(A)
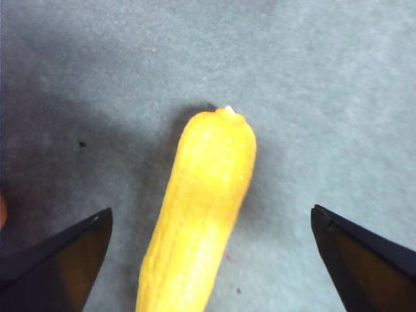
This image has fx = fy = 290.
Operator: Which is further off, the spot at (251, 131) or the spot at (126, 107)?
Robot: spot at (126, 107)
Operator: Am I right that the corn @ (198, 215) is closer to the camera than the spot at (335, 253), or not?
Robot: No.
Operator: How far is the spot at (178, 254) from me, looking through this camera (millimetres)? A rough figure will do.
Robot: 141
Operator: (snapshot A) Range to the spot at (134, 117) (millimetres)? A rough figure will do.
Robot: 184
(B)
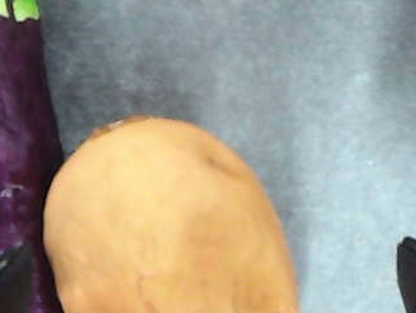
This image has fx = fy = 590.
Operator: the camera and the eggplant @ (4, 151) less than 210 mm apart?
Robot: Yes.
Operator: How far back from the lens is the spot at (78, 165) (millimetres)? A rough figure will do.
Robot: 147
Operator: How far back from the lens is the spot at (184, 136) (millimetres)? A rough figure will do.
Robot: 142
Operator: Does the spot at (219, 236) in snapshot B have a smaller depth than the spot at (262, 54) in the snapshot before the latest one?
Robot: Yes.
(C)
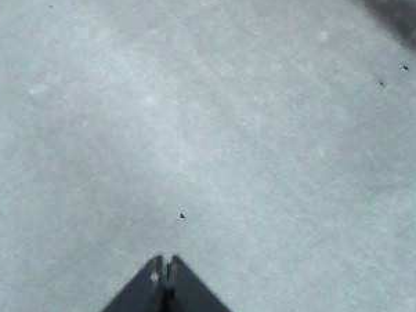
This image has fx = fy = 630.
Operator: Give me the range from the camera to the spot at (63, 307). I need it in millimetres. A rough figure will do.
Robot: 438
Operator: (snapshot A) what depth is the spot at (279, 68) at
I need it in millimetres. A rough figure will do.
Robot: 187
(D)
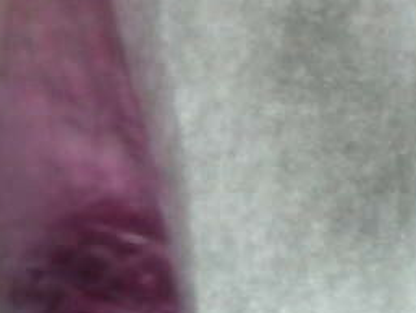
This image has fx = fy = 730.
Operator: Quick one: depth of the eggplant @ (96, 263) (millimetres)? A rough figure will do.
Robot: 101
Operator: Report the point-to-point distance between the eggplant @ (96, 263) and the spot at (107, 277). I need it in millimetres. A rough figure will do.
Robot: 3
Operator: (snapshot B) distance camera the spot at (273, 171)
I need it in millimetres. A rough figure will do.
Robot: 193
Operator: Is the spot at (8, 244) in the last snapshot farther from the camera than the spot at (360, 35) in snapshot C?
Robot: No.
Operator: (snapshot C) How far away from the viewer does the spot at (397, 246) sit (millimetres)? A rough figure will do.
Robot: 448
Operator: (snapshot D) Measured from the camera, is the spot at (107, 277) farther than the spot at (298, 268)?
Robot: No.
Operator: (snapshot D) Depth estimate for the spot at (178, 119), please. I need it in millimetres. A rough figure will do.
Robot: 144
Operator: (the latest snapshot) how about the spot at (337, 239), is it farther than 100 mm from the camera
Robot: Yes.
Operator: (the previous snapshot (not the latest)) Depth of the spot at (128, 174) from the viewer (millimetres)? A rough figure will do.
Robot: 484
